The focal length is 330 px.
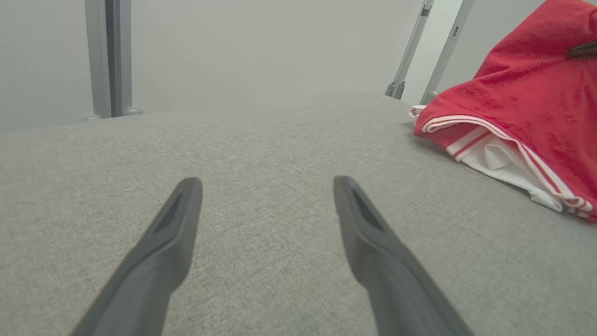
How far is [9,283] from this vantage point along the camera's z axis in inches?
5.07

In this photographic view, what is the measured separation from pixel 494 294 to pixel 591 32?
0.291 meters

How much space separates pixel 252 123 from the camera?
33.4 centimetres

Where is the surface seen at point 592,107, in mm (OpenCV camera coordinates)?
(283, -58, 329)

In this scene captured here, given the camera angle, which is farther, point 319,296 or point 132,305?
point 319,296

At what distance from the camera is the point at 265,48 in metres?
0.727

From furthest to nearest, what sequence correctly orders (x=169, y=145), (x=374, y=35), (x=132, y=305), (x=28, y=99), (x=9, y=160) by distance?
(x=374, y=35) → (x=28, y=99) → (x=169, y=145) → (x=9, y=160) → (x=132, y=305)

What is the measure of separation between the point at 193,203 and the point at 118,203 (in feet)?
0.400

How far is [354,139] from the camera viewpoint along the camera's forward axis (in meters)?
0.357

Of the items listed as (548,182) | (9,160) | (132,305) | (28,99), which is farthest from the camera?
(28,99)

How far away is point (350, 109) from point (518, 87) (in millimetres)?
186

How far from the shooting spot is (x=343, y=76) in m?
0.992

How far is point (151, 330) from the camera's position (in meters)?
0.066

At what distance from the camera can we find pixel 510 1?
1060mm

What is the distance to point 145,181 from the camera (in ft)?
0.685

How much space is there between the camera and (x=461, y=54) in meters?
1.197

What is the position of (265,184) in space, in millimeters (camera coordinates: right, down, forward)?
(-24, 12, 235)

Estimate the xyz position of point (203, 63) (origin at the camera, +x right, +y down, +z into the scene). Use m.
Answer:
(-0.189, -0.206, 0.637)

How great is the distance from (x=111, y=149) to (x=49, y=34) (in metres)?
0.325

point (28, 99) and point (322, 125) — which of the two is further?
point (28, 99)

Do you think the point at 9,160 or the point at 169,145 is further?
the point at 169,145

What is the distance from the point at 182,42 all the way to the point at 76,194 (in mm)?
476

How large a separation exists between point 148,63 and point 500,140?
1.760 feet
